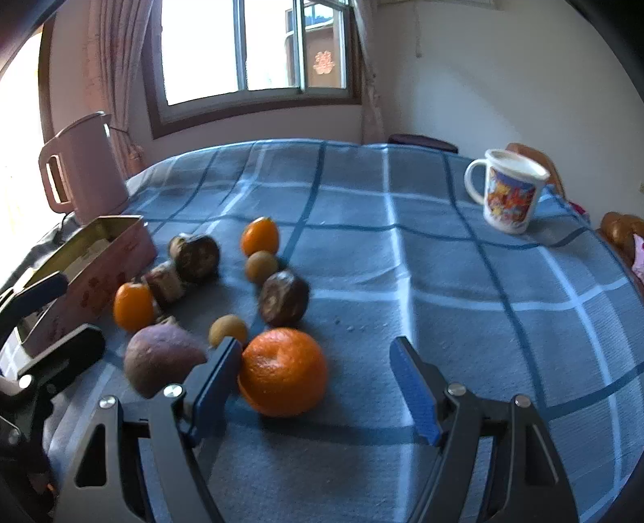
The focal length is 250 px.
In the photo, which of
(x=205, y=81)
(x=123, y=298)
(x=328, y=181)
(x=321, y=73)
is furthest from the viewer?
(x=321, y=73)

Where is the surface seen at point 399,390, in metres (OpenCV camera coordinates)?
(0.044, 0.071, 0.120)

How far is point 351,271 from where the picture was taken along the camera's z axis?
8.16 inches

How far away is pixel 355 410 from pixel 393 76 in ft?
8.971

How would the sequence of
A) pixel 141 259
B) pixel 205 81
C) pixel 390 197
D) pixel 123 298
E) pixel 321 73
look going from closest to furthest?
pixel 123 298
pixel 141 259
pixel 390 197
pixel 205 81
pixel 321 73

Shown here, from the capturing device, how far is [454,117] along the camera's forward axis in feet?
5.865

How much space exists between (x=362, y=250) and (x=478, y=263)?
12.3 cm

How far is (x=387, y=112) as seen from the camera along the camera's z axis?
2192 mm

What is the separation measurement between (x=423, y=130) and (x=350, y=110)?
751 millimetres

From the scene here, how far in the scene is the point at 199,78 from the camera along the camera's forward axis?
0.981m

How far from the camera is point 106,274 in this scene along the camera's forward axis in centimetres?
17.4

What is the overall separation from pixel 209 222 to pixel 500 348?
32.8 centimetres

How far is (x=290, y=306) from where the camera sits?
0.148 m

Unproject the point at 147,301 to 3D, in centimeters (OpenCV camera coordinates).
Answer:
(-13.2, 2.8, 15.2)

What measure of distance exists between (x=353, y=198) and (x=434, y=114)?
231.3cm

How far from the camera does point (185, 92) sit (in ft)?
3.149

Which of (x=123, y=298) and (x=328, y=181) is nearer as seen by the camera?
(x=123, y=298)

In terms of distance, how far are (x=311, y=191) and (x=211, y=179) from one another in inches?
7.32

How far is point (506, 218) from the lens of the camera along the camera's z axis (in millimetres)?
257

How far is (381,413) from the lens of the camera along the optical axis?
0.367 ft

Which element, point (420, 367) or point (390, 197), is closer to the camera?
point (420, 367)

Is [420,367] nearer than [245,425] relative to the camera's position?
Yes

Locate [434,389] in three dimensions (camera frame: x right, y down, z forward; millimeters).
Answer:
(39, 43, 70)
